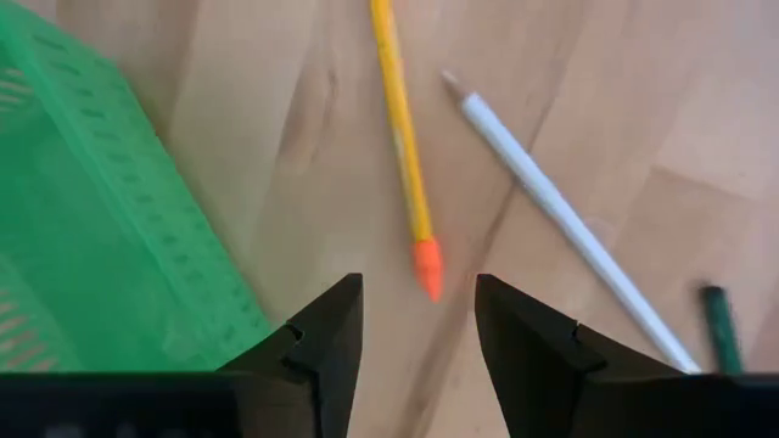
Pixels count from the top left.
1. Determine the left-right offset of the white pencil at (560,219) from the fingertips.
5.7 cm right
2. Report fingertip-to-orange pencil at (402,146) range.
6.0 cm
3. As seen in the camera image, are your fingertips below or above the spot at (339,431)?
above
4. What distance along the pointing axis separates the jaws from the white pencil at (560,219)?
4.8 cm
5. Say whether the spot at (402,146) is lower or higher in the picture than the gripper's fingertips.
higher
